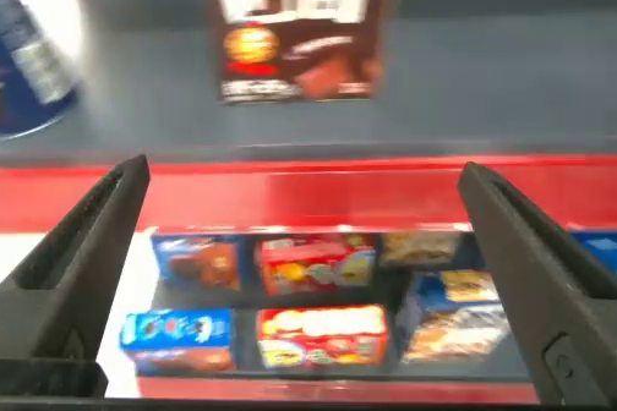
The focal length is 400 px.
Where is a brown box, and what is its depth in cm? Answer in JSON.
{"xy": [296, 38], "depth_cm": 20.5}
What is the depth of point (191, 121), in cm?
23.1
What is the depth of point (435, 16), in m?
0.289
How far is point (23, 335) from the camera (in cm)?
6.8
